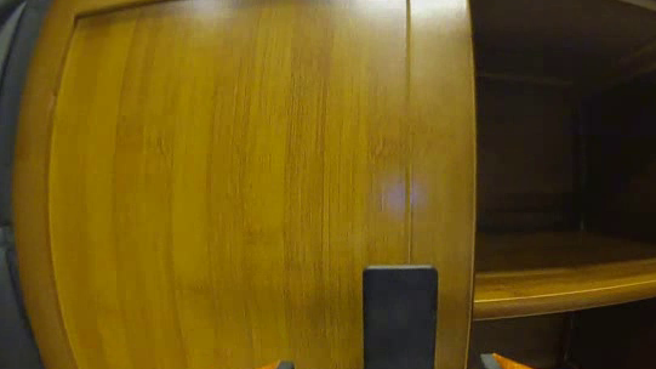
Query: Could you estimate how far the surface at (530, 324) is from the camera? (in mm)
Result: 513 mm
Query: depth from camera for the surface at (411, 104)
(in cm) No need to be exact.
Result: 18 cm
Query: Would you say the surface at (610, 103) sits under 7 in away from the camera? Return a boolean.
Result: false
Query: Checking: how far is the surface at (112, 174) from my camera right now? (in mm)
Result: 198 mm
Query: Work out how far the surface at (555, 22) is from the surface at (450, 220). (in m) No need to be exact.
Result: 0.24 m
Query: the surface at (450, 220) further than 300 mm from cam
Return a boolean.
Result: false
